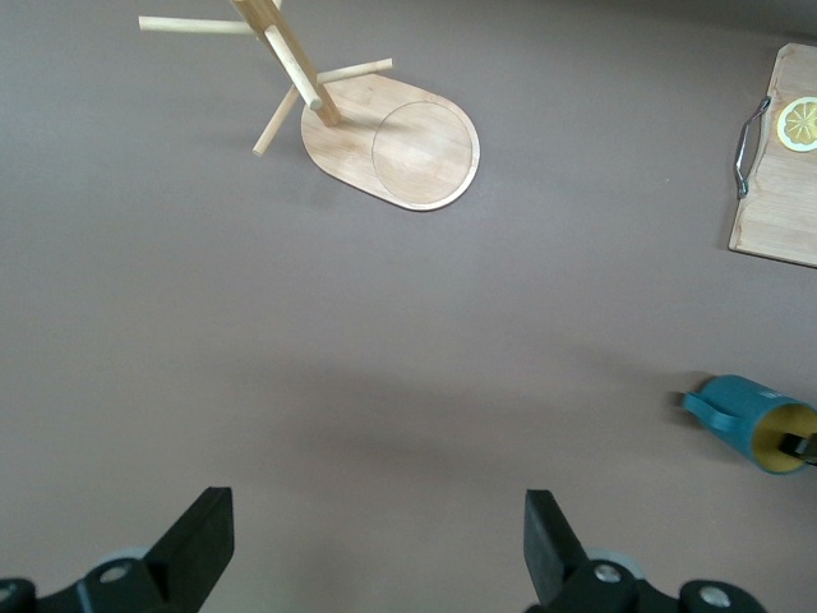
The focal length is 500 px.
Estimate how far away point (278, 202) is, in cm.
60.3
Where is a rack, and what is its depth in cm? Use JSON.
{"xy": [409, 153], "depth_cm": 58.4}
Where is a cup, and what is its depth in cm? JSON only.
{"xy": [747, 411], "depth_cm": 49.2}
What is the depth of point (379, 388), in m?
0.62
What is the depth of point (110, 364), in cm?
63.0
